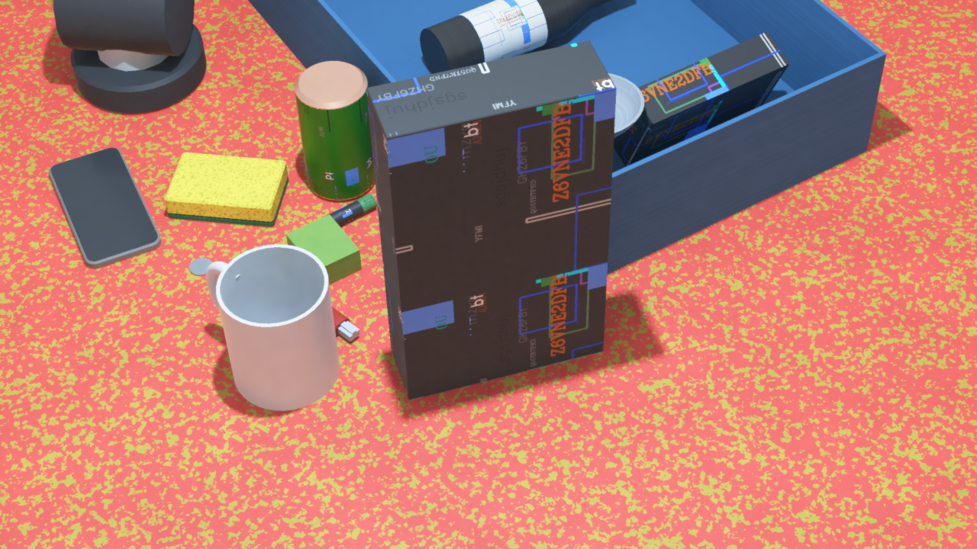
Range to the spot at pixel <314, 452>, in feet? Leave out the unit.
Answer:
4
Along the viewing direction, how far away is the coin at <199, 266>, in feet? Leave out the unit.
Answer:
5
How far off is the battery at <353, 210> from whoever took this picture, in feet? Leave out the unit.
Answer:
5
